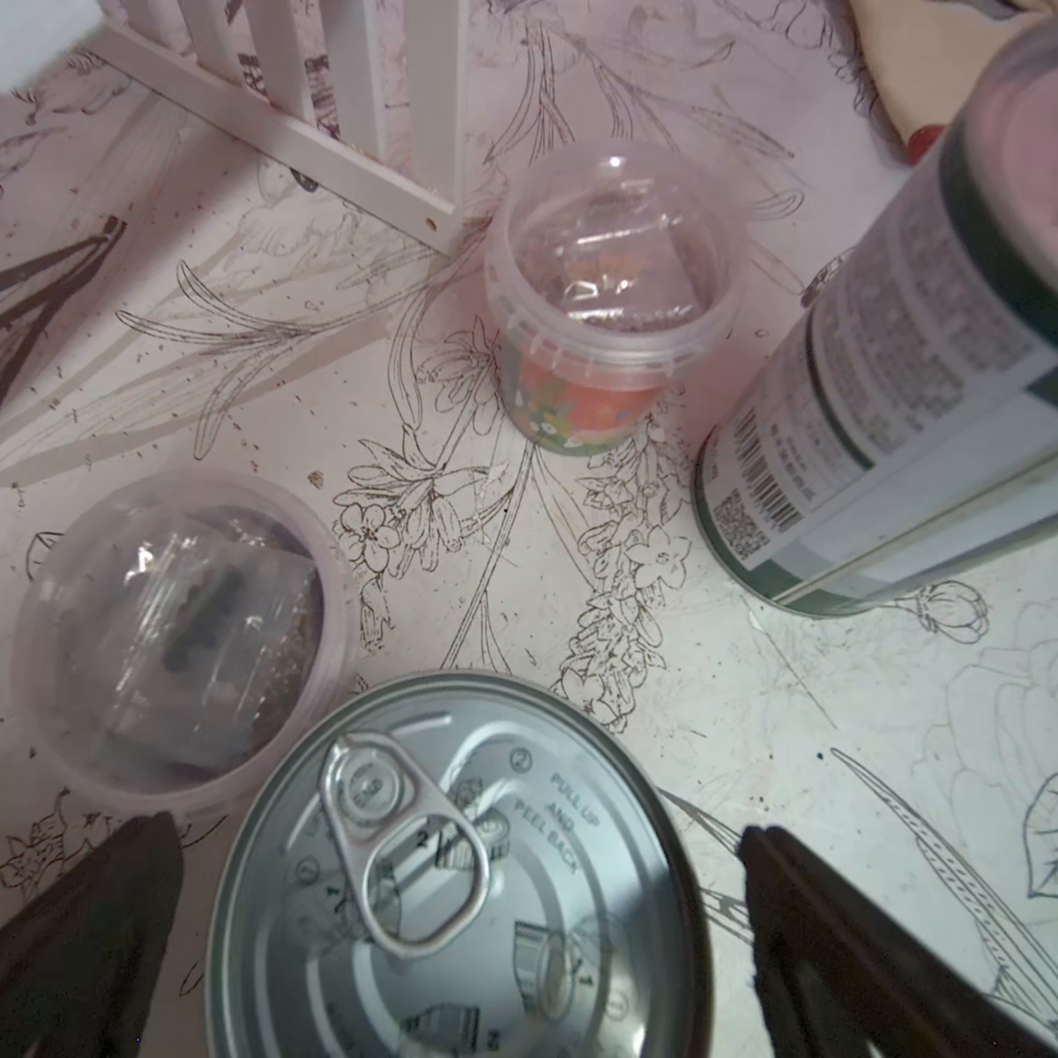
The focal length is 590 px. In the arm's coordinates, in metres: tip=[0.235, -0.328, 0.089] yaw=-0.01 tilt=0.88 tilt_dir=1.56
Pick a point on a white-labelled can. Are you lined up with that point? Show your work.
White-labelled can: pixel (937, 353)
Spot straight below the gripper: (460, 849)
Offset right in the image ~ 0.081 m
Offset up in the image ~ 0.072 m
Image right, in the arm's axes = (cos(yaw), sin(yaw)) = (cos(-0.01), sin(-0.01)) = (1.000, -0.010)
Image up, in the arm's axes = (-sin(yaw), cos(yaw)) = (0.010, 1.000)
Move = offset right * image right + offset up * image up = 0.081 * (1.000, -0.010) + 0.072 * (0.010, 1.000) = (0.082, 0.071) m
Target = tip + move = (0.235, -0.328) + (0.082, 0.071) = (0.317, -0.257) m
Length of the move = sqrt(0.082**2 + 0.071**2) = 0.108 m
Lined up (within 0.02 m)? 0.108 >= 0.02, so no
